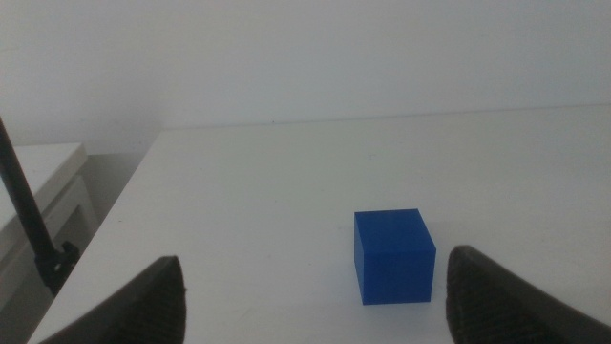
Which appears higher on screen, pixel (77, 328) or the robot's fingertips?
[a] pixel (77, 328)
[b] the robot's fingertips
[b] the robot's fingertips
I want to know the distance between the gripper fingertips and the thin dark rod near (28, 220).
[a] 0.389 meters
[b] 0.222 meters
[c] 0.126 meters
[a] 0.389 meters
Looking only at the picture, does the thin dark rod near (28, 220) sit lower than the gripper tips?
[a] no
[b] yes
[a] no
